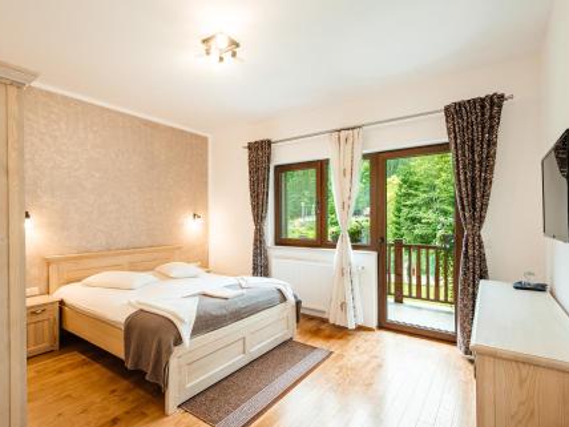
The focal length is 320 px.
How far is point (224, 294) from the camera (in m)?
2.832
